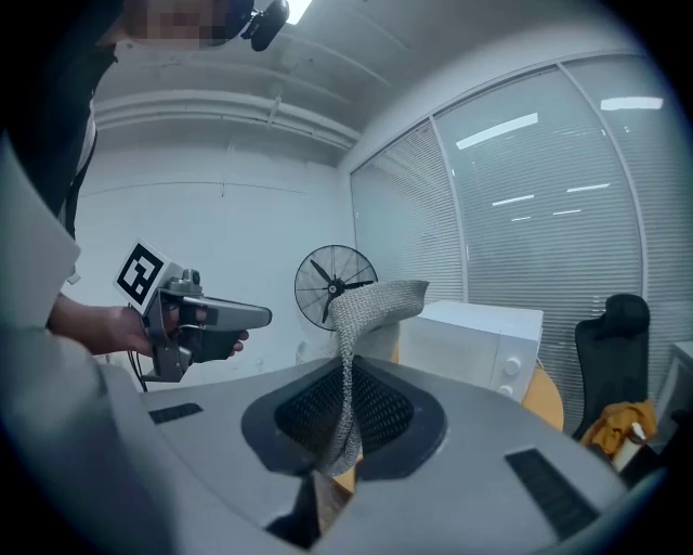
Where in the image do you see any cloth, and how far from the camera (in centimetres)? (363, 309), 10 cm
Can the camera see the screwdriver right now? no
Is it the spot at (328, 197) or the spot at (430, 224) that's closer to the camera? the spot at (430, 224)
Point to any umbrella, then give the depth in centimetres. I can't see the umbrella here.
